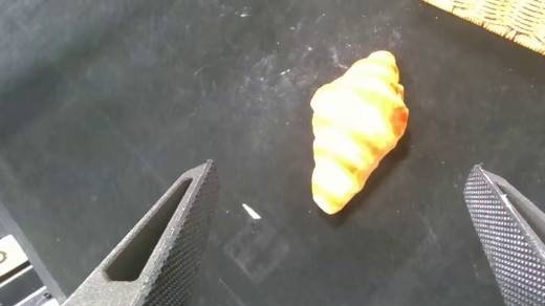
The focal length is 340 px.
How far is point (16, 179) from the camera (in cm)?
40.8
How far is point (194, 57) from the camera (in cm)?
39.4
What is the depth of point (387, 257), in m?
0.278
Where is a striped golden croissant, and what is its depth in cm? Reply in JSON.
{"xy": [358, 121], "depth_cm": 27.2}
